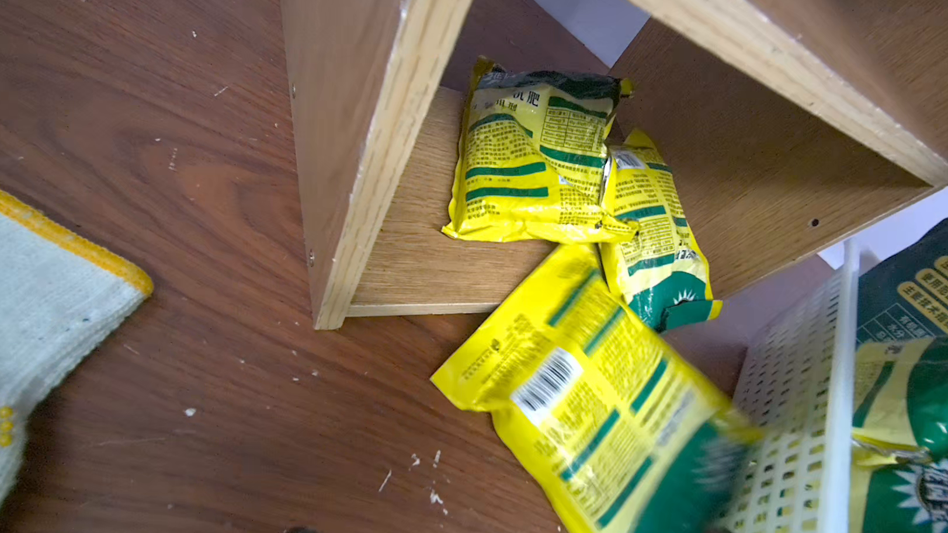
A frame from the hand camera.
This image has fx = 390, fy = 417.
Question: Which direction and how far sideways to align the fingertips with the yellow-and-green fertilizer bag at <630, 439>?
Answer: Right by 6.8 centimeters.

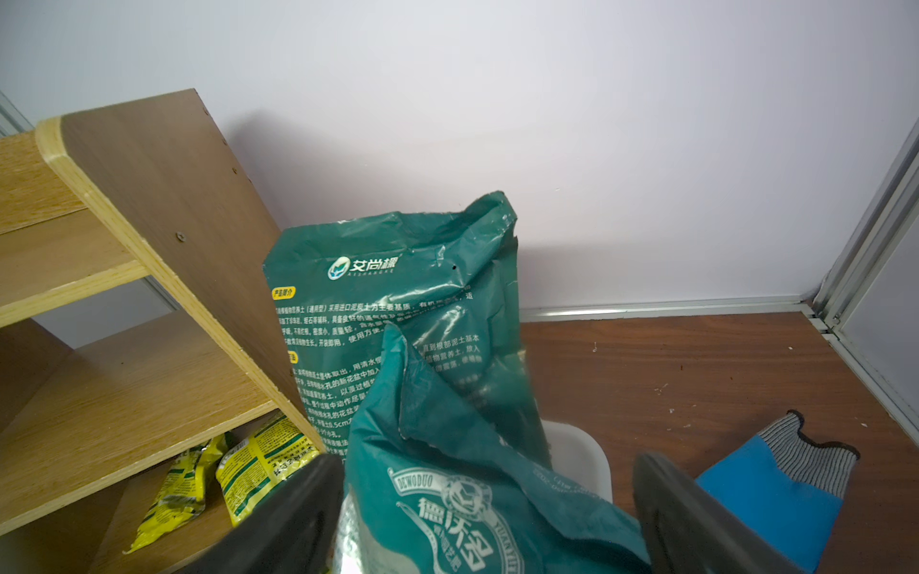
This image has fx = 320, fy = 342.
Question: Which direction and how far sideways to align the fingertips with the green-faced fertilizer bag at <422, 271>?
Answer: Left by 2.8 centimeters.

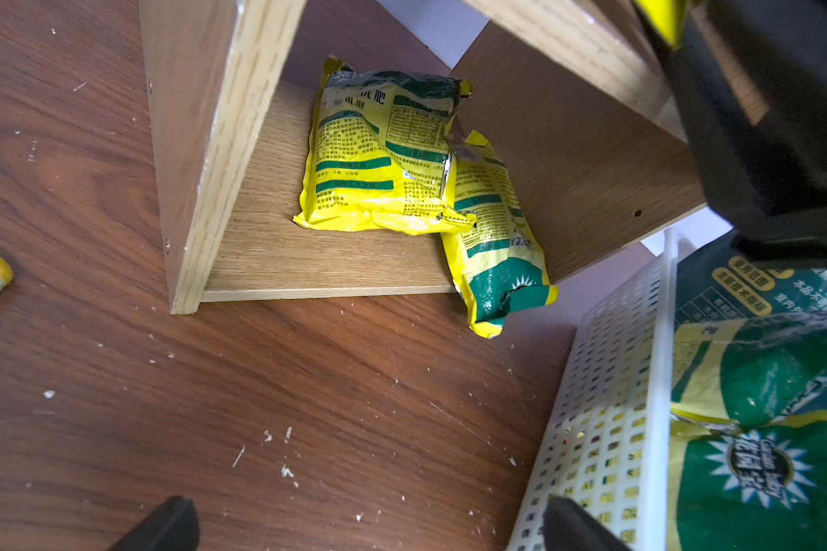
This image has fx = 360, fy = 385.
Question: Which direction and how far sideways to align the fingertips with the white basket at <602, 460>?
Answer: Right by 12.8 centimeters.

